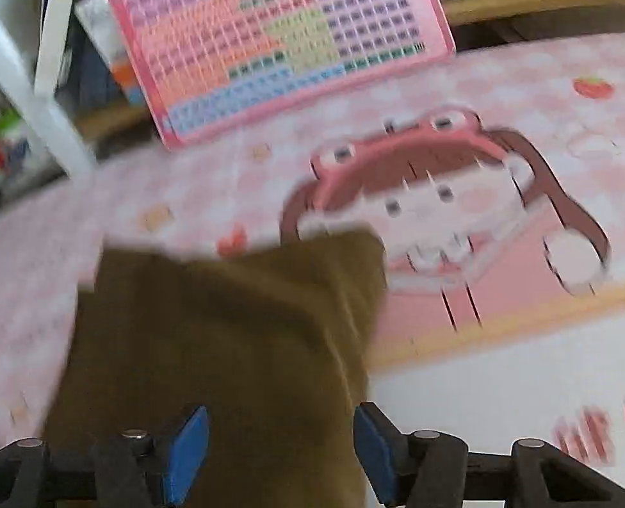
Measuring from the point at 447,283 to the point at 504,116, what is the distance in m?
0.18

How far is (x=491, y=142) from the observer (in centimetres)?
34.0

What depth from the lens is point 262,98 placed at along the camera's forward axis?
464 millimetres

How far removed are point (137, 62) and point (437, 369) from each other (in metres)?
0.42

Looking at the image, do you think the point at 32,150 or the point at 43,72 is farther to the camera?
the point at 32,150

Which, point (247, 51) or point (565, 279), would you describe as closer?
point (565, 279)

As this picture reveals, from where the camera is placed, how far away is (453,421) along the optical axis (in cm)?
21.1

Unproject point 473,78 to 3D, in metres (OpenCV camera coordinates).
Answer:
(0.151, -0.166, 0.409)

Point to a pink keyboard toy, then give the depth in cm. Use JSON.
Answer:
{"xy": [281, 1], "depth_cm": 42.9}

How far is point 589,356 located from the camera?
20.8 centimetres

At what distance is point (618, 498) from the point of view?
0.06 metres

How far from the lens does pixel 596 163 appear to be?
294mm

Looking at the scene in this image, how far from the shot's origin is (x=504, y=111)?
1.190ft

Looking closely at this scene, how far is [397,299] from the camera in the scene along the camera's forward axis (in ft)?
0.89

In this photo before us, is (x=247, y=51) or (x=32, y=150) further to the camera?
(x=32, y=150)

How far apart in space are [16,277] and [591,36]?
2.204 ft

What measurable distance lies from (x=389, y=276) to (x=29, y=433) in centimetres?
27.8

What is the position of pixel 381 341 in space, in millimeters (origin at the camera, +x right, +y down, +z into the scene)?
(38, 47, 255)
